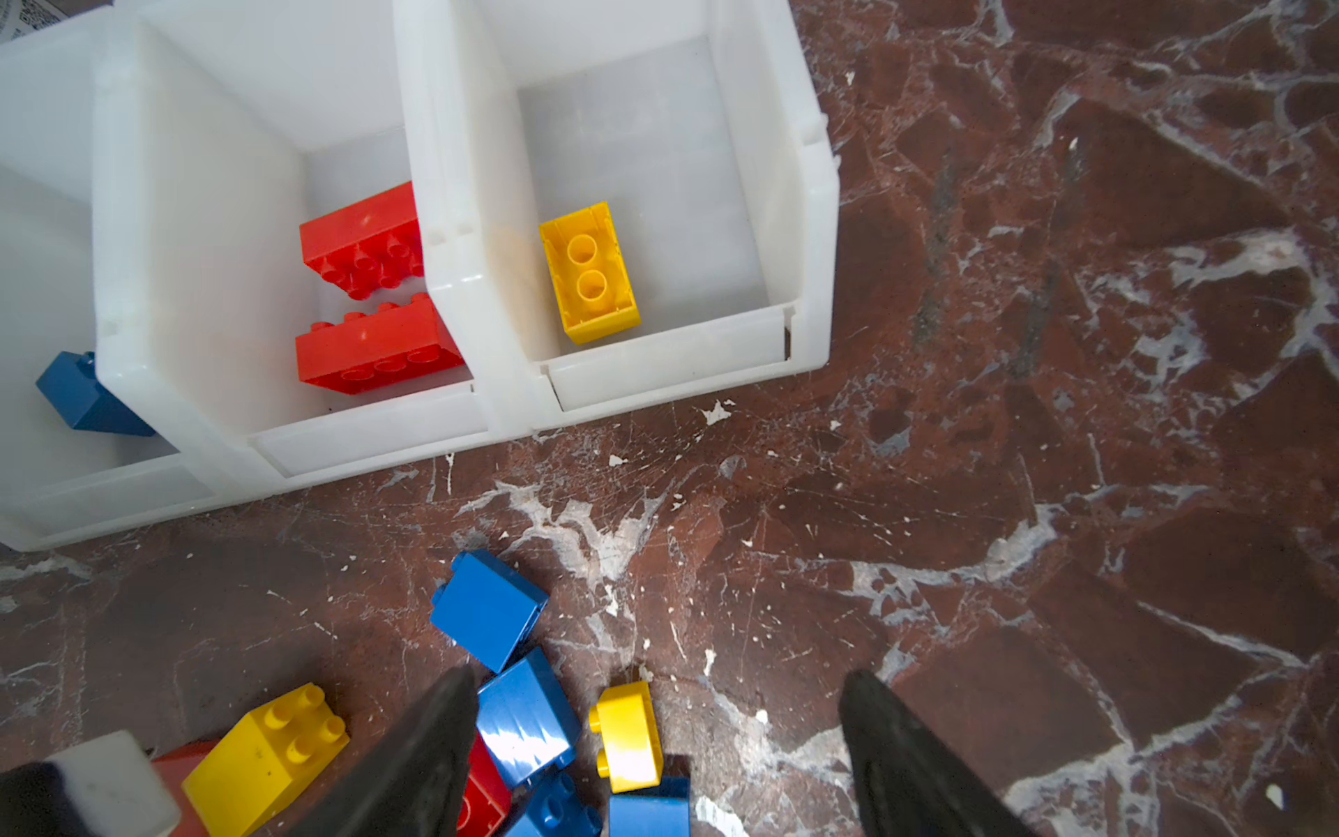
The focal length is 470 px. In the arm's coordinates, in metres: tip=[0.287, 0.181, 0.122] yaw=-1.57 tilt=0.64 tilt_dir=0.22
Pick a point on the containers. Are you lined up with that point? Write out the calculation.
Containers: pixel (651, 376)
Spot straight below the gripper: (689, 586)
Offset right in the image ≈ -0.010 m
Offset up in the image ≈ 0.079 m
Image right, in the arm's axes = (cos(yaw), sin(yaw)) = (cos(-1.57), sin(-1.57)) = (0.001, -1.000)
Image up, in the arm's axes = (-sin(yaw), cos(yaw)) = (1.000, 0.001)
Move = offset right × image right + offset up × image up = -0.010 × (0.001, -1.000) + 0.079 × (1.000, 0.001) = (0.079, 0.010) m
Goal = tip + move = (0.287, 0.181) + (0.079, 0.010) = (0.366, 0.191) m
Length of the move = √(0.079² + 0.010²) = 0.080 m
Lined up (within 0.02 m)? 0.080 ≥ 0.02, so no
